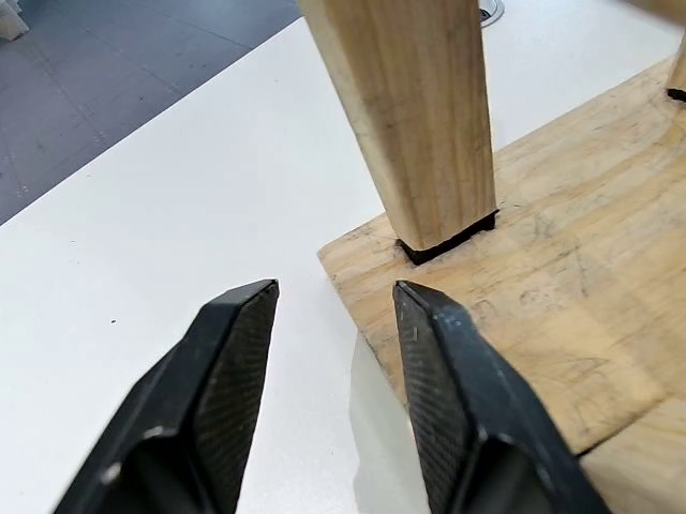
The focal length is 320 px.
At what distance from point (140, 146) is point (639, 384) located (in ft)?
1.150

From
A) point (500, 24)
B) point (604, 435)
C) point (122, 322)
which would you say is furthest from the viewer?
point (500, 24)

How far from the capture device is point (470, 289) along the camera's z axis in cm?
12.2

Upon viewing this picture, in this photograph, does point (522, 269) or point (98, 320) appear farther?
point (98, 320)

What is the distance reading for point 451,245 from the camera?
0.441ft

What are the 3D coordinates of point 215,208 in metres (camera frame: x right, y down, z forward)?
(-0.086, -0.045, 0.221)

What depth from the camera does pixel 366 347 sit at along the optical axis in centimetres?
14.9

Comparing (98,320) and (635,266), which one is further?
(98,320)

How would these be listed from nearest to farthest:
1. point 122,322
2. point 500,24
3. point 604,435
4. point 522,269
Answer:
1. point 604,435
2. point 522,269
3. point 122,322
4. point 500,24

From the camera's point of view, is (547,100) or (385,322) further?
(547,100)

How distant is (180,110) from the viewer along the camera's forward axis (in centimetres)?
29.5

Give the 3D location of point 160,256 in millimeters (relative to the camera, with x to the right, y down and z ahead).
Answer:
(-117, -11, 209)

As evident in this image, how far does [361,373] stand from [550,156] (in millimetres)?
131

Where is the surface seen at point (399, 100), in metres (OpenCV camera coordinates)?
(0.016, -0.050, 0.094)

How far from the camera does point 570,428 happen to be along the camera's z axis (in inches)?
3.69

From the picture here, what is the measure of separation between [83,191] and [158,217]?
3.70 inches

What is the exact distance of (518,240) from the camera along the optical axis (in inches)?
5.10

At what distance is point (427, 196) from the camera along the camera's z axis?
0.116 meters

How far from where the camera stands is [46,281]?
0.221 metres

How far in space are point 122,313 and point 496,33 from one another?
12.90 inches

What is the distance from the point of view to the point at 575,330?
10.6 centimetres

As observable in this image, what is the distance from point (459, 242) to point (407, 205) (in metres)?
0.033
